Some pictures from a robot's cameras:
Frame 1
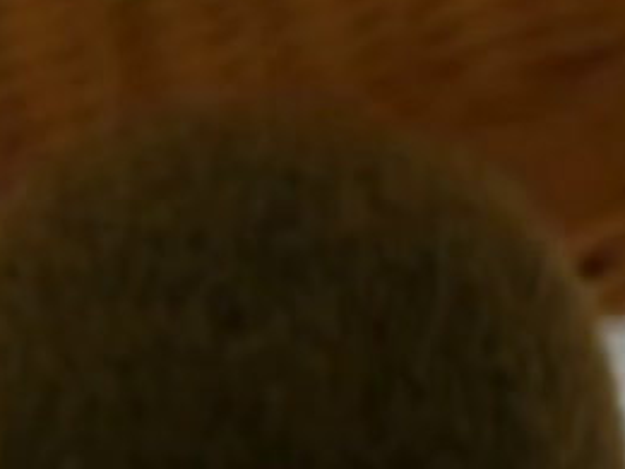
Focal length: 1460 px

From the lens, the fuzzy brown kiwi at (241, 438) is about 10.6 centimeters away.
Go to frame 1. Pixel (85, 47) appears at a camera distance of 25.6 centimeters.
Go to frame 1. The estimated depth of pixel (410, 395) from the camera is 10.9 centimeters.
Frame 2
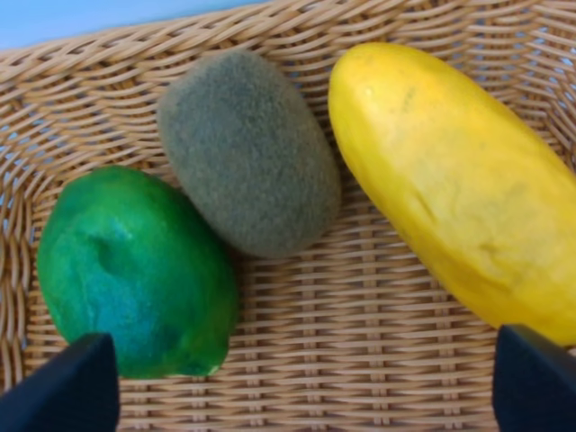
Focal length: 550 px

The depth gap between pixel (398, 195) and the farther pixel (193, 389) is 5.1 centimeters.
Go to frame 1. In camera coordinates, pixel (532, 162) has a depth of 22.4 centimeters.
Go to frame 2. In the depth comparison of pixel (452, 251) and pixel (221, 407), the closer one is pixel (452, 251).
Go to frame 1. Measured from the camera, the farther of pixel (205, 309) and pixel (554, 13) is pixel (554, 13).
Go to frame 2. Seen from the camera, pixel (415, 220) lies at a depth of 17.3 centimeters.
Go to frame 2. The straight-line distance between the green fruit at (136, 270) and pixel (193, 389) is 7.2 centimeters.
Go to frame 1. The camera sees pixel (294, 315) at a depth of 10.8 centimeters.
